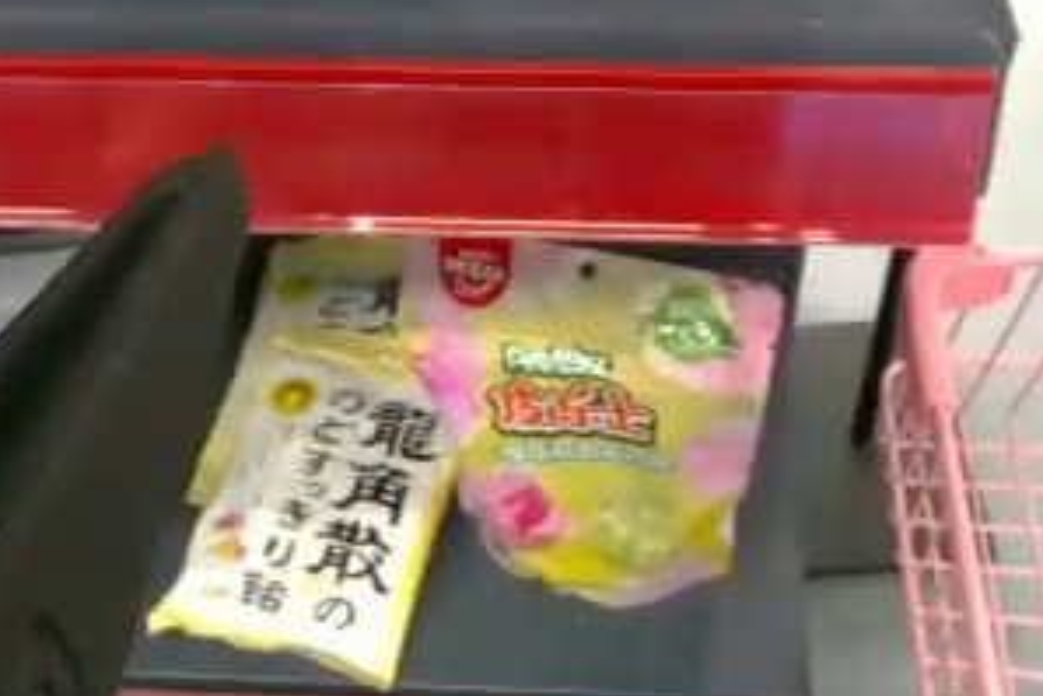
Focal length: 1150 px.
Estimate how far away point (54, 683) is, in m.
0.082
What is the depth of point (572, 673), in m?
0.575
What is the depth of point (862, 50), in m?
0.242
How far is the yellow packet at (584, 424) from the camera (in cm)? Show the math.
True size ≈ 14.8 cm
Opposite edges: (437, 396), (753, 457)
Size in the image = √((753 − 437)² + (457 − 396)²) = 322 px
Depth = focal length × true size ÷ size in the image = 1150 × 14.8 ÷ 322 = 52.9 cm
